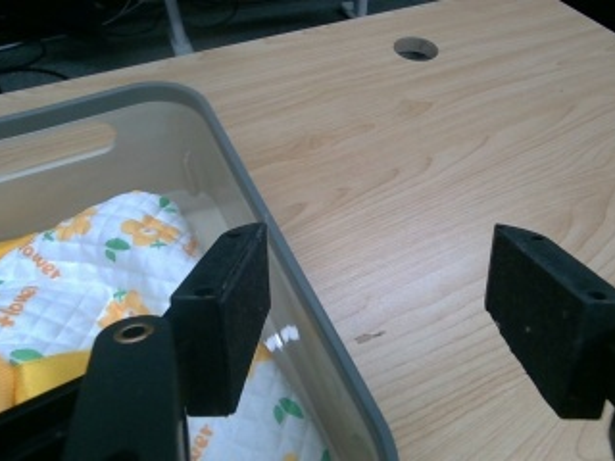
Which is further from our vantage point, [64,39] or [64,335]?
[64,39]

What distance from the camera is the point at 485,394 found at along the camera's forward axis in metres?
0.230

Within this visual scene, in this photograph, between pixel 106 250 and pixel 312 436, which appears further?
pixel 106 250

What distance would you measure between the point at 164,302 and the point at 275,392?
0.076 metres

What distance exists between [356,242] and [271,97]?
180mm

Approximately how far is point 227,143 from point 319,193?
4.36 inches

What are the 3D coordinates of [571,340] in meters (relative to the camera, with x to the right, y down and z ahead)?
(0.046, 0.019, 0.068)

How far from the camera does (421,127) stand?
14.50 inches

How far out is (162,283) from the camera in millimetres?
230

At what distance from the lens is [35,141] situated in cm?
25.0

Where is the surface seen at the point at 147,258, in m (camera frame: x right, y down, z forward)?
(-0.087, 0.015, 0.235)

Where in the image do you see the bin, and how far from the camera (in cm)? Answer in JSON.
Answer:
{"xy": [306, 289], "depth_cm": 17.2}

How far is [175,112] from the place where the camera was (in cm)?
26.7

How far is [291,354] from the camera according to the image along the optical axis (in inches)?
8.91

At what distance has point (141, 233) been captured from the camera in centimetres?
24.4

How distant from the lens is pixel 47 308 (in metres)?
0.217

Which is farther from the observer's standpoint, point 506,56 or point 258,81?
point 506,56

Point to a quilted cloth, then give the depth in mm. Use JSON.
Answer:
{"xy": [75, 267], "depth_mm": 244}

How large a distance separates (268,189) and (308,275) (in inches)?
3.28
